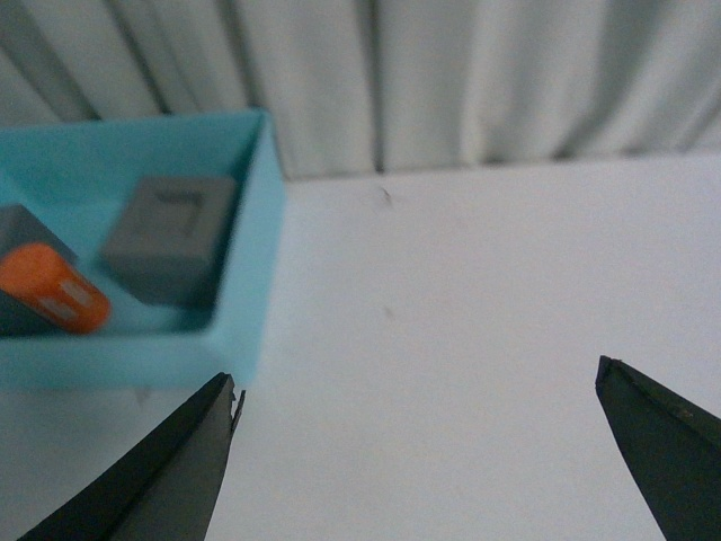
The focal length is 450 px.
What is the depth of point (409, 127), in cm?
44.4
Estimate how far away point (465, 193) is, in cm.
47.4
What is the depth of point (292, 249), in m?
0.450
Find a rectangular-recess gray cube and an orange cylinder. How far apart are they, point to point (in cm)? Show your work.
Rectangular-recess gray cube: at (163, 250), depth: about 35.1 cm
Orange cylinder: at (36, 275), depth: about 35.0 cm
Gap across the image: about 10.3 cm
Depth gap = 35.1 - 35.0 = 0.1 cm
Total distance = sqrt(gap across the image^2 + depth gap^2) = sqrt(10.3^2 + 0.1^2) = 10.3 cm
